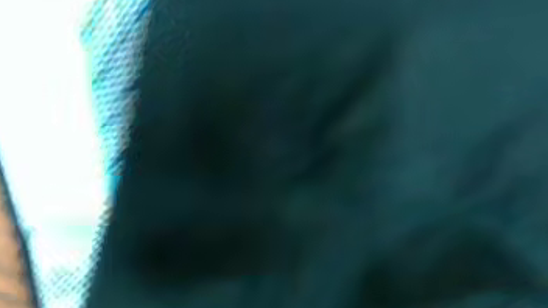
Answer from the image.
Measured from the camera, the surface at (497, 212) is 18 centimeters away.
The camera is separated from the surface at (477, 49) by 15 centimeters.
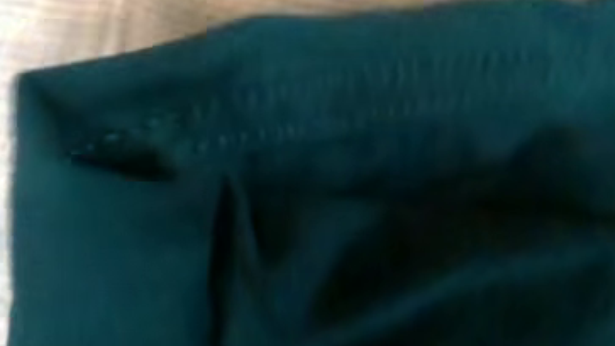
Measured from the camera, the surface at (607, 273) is 13 centimeters away.
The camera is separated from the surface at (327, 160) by 11 centimeters.
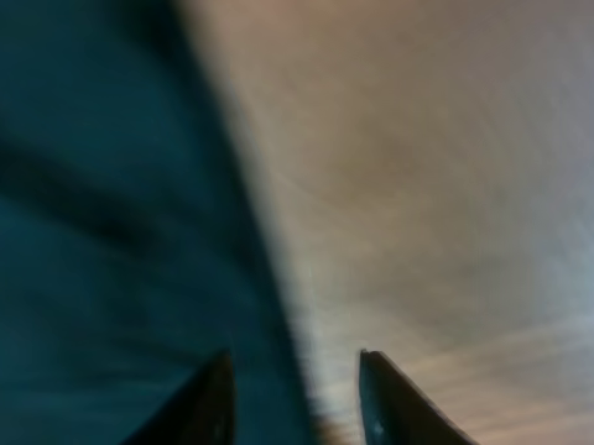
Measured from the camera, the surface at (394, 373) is 8 centimeters away.
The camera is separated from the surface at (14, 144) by 15 centimeters.
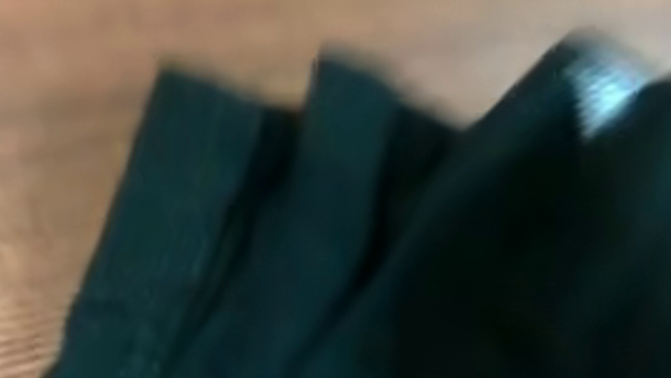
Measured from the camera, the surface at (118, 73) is 18 centimeters away.
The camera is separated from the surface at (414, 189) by 19 centimeters.
